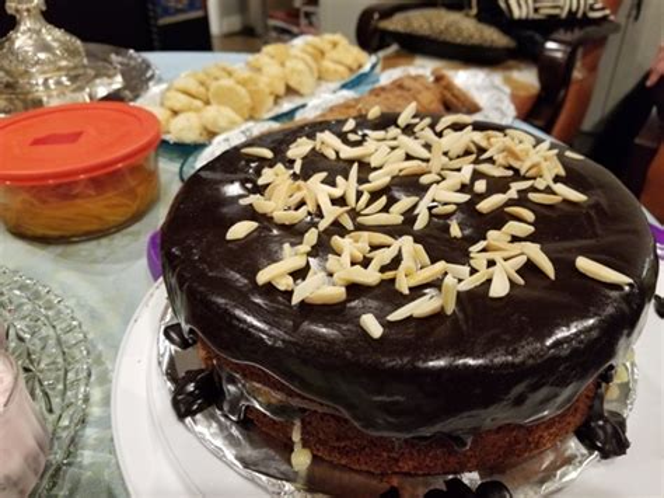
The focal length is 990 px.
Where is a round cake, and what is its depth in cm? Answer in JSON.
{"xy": [409, 288], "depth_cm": 43.3}
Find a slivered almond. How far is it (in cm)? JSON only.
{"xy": [601, 271], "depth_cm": 43.6}
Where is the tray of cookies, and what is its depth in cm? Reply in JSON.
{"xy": [255, 87], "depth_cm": 81.2}
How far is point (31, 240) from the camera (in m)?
0.631
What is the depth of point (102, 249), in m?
0.623
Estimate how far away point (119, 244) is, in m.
0.628
